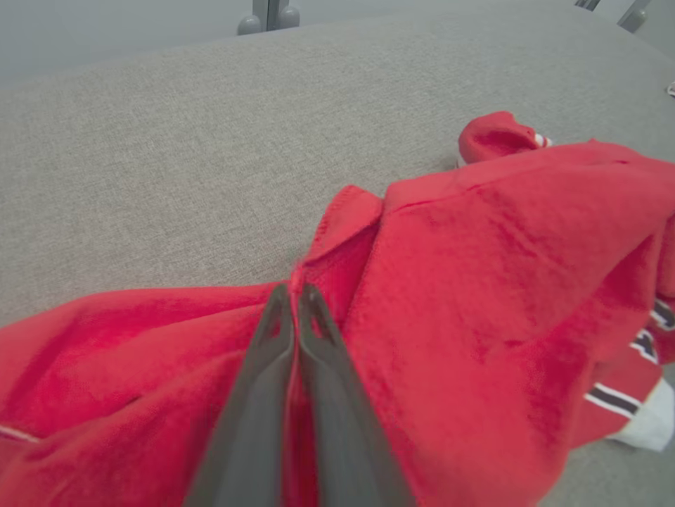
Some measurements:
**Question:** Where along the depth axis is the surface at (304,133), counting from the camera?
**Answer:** approx. 20.4 cm

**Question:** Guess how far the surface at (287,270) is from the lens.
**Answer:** approx. 15.4 cm

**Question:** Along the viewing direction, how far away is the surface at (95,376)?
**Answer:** approx. 10.5 cm

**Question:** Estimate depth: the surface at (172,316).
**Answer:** approx. 12.4 cm

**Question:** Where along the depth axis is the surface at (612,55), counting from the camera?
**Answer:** approx. 38.4 cm

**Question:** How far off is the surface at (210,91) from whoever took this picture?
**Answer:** approx. 21.2 cm

